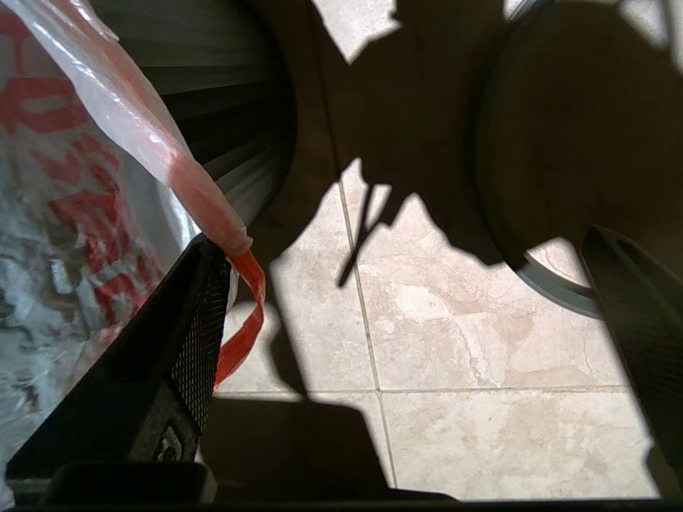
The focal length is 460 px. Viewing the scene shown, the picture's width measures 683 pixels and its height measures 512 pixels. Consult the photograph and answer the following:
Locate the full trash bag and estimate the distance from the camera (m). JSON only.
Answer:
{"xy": [206, 207], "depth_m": 0.102}

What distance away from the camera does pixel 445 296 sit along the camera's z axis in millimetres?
358

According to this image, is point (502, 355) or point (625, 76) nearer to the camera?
point (625, 76)

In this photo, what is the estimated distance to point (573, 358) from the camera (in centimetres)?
35.5

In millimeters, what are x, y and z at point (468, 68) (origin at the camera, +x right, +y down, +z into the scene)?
(82, -121, 288)

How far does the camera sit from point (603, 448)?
383 millimetres

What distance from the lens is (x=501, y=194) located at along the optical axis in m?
0.315

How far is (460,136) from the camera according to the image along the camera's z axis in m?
0.306

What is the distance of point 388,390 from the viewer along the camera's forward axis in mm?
408

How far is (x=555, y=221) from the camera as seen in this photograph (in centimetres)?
31.4

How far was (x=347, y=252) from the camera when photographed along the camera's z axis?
361mm

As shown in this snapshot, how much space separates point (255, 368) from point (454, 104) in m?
0.291

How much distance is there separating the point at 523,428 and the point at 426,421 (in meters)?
0.086

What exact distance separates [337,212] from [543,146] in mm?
154

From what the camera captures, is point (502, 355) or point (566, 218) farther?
point (502, 355)

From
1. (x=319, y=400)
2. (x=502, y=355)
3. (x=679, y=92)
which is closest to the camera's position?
(x=679, y=92)

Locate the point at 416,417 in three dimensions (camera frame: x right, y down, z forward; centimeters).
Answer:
(6.9, 14.9, 41.4)

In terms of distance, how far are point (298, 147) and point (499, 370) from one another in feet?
0.799
